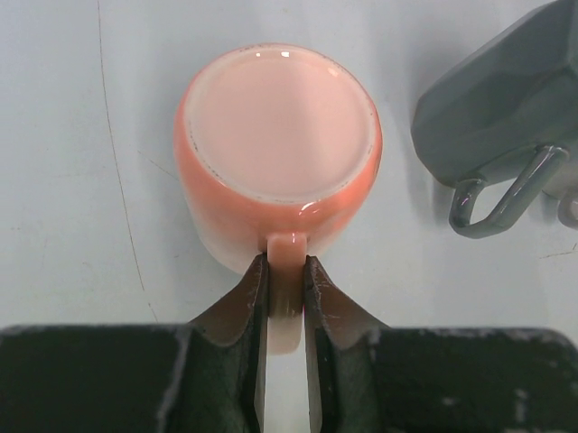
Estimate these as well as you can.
Does point (465, 301) appear closer to the camera than point (341, 391) in this picture? Reply YES or NO.
NO
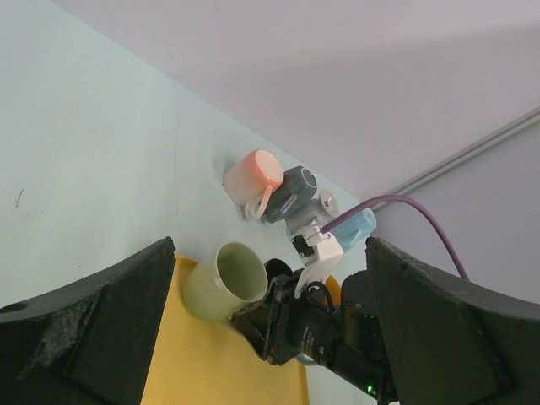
Does point (426, 297) appear closer to the camera than point (424, 221) in this picture? Reply YES or NO.
YES
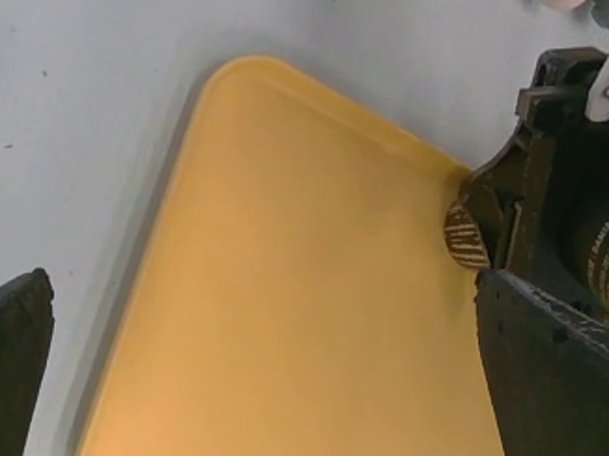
Does point (410, 260) appear closer to the camera than point (118, 311) in this picture? Reply YES or NO.
NO
